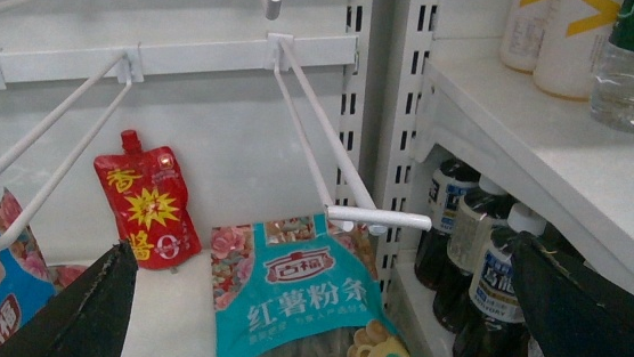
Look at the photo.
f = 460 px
Is the teal noodle bag at (303, 321) still farther away than 40 centimeters along the line the tool tip is pointing? no
